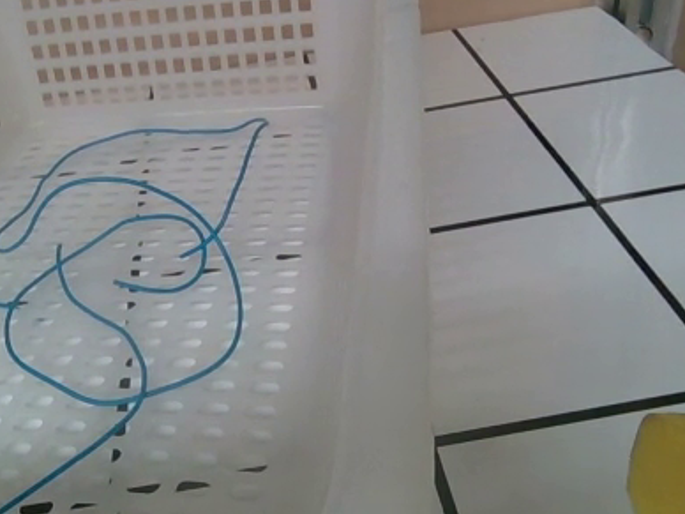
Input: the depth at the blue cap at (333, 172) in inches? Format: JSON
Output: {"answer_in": null}
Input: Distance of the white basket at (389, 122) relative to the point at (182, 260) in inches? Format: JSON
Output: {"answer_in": 6.1}
